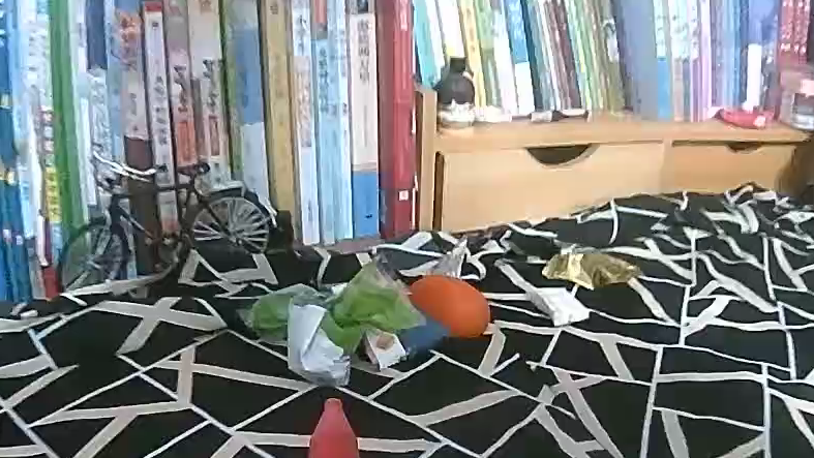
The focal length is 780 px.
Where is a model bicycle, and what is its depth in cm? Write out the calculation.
Position in the image: (225, 218)
Opposite edges: (151, 168), (168, 270)
Size in the image = √((168 - 151)² + (270 - 168)²) = 103 px
Physical size ≈ 7.9 cm
Depth = focal length × physical size / size in the image = 780 × 7.9 / 103 = 59.8 cm
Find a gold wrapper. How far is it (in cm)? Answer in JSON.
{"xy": [593, 270], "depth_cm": 55.7}
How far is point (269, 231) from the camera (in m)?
0.60
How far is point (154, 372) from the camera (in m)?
0.46
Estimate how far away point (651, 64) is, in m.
0.67
